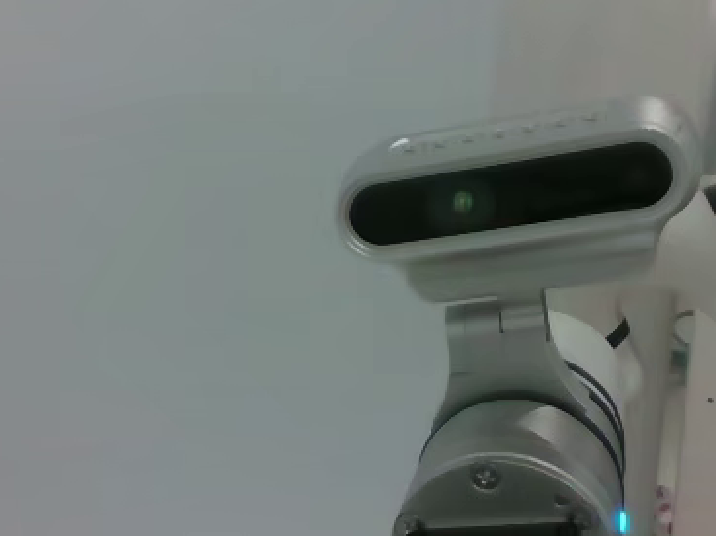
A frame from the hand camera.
From the camera, how far is the spot at pixel 248,230 in centimetres? Answer: 74.0
Straight-line distance, the spot at pixel 248,230 to the spot at pixel 605,39 in centimetres? Answer: 100.6
distance from camera to the spot at pixel 619,51 in centimetres? Answer: 164.0
For this image, is the spot at pixel 697,468 less than 400cm away from the camera? (yes/no) Answer: yes
Kindly provide the distance between the spot at pixel 697,468 and the spot at pixel 192,182. (Unit: centimetres) Answer: 119.9
How far is the spot at pixel 192,182 from where the picture was taken in centimetres? Answer: 74.3
